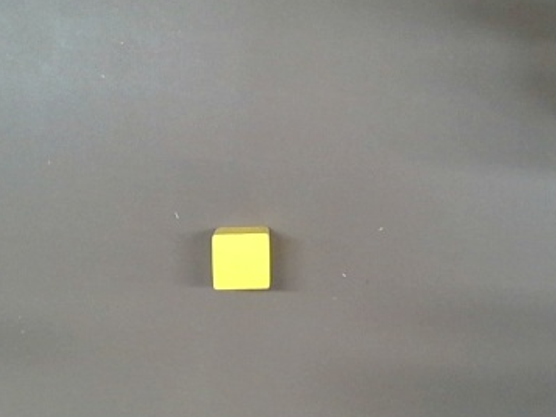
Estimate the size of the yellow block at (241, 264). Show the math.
True size ≈ 5.3 cm
Endpoints: (241, 227), (241, 288)
Size in the image = 288 - 227 = 61 px
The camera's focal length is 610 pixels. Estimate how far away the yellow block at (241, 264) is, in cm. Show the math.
Distance from the camera = focal length * true size / size in the image = 610 * 5.3 / 61 = 53.0 cm
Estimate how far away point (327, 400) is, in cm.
59.2
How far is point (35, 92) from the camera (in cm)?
55.6
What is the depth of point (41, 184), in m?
0.570
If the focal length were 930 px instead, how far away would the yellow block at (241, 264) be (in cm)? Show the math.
Distance from the camera = focal length * true size / size in the image = 930 * 5.3 / 61 = 80.8 cm
